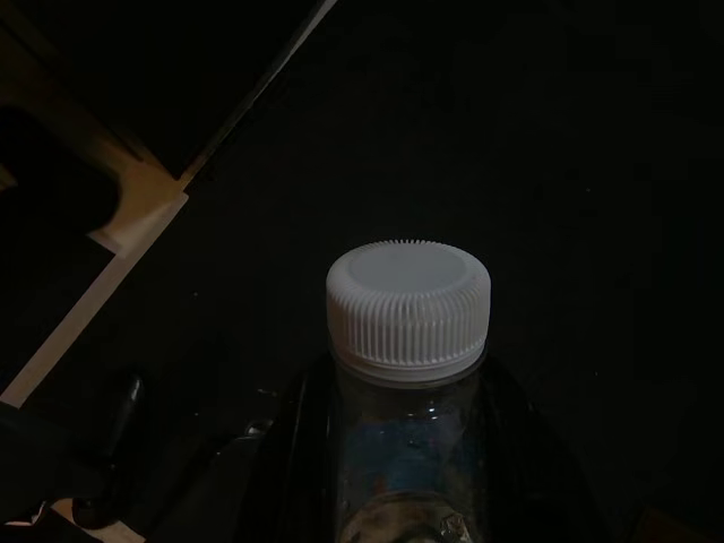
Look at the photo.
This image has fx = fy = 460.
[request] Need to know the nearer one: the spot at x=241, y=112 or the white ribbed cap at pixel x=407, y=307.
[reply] white ribbed cap at pixel x=407, y=307
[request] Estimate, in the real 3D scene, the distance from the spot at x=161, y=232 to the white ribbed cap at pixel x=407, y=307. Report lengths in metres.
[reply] 0.569
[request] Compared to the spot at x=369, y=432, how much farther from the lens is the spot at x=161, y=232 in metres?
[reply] 0.494
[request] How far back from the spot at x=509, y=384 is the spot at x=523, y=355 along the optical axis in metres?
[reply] 0.444
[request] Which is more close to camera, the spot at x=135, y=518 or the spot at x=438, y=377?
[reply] spot at x=438, y=377
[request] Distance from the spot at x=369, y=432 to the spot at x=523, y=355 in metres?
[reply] 0.488
